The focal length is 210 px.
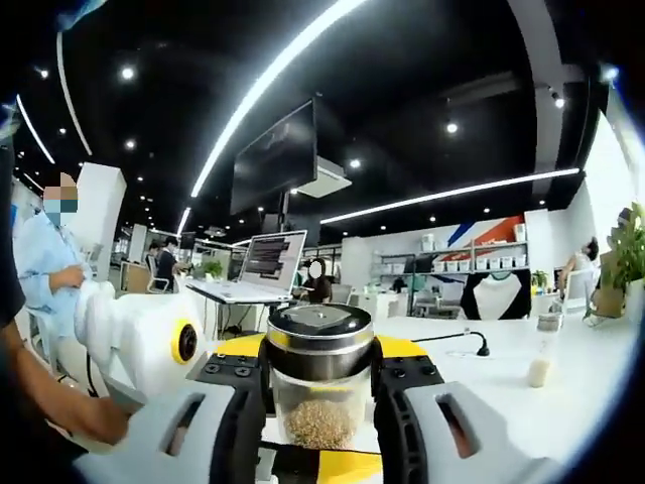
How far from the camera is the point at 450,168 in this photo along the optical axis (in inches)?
121.75

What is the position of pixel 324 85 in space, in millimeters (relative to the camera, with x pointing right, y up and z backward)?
(46, 1874, -2047)

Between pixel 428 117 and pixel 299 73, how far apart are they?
1.726 meters

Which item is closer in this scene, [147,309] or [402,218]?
[147,309]

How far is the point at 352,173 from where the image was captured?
12.387 feet

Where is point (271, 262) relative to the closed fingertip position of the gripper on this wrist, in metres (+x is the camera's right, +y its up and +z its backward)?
(-0.201, -0.027, -0.685)

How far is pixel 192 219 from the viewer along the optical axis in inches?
231.86

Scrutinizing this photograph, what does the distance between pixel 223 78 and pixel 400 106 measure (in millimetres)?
2236

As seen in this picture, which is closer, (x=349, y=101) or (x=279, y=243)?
(x=279, y=243)

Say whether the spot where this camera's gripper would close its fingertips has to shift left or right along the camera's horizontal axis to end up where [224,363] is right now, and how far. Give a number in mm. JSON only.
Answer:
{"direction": "left", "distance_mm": 50}

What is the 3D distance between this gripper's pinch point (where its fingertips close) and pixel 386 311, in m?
3.686

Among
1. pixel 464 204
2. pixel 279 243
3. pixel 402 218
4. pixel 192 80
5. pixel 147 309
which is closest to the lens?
pixel 147 309

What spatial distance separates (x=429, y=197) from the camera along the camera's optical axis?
3.545 m

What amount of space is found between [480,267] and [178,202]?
310.42 inches

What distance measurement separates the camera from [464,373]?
284mm

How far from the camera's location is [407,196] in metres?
4.244

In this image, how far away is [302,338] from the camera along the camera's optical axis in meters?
0.083

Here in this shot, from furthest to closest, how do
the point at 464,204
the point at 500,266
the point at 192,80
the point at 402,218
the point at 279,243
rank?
1. the point at 402,218
2. the point at 464,204
3. the point at 500,266
4. the point at 192,80
5. the point at 279,243

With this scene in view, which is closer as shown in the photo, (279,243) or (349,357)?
(349,357)

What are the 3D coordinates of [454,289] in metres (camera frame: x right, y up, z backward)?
(2.798, -1.013, -3.731)

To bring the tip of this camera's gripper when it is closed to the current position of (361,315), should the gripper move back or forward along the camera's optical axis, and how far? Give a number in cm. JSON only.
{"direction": "back", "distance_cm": 2.4}

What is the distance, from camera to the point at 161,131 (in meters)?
2.516

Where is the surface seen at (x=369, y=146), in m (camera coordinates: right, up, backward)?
(0.763, 1.473, -3.013)

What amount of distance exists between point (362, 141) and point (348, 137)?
0.750 ft

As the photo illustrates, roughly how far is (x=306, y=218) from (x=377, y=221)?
13.233ft

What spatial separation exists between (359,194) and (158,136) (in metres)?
4.247

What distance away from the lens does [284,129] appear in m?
0.769
